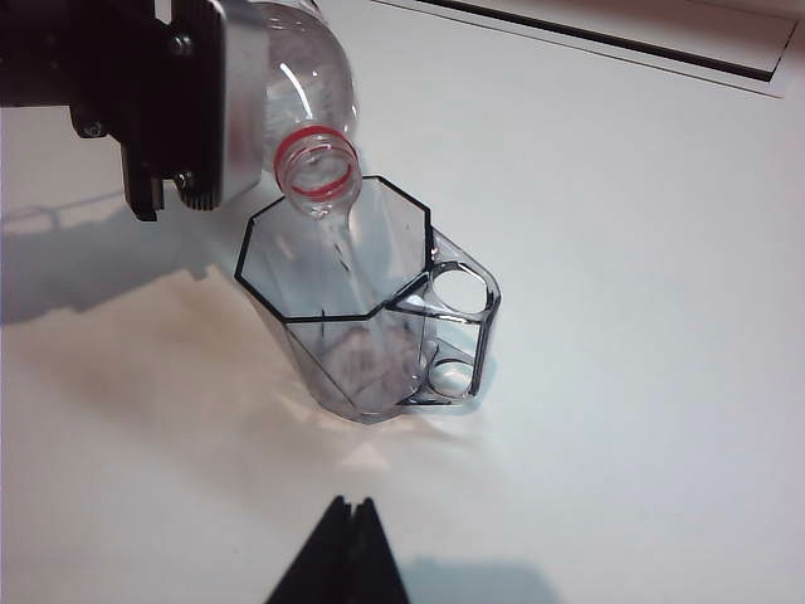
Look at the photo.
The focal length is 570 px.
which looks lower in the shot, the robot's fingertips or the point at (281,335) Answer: The robot's fingertips
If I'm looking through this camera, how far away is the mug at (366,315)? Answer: About 0.206 m
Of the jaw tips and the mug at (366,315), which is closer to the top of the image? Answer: The mug at (366,315)
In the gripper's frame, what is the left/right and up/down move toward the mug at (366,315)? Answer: Left by 0.009 m, down by 0.030 m
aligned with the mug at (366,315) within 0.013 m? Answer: No
